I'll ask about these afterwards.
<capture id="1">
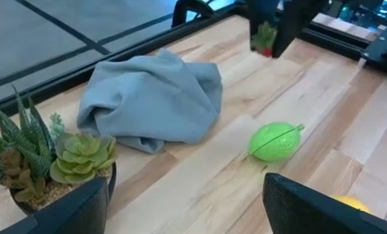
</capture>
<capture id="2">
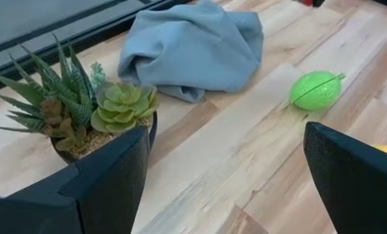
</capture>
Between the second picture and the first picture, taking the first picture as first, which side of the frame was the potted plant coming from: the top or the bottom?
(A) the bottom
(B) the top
(A) the bottom

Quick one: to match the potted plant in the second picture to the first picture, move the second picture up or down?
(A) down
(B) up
(A) down

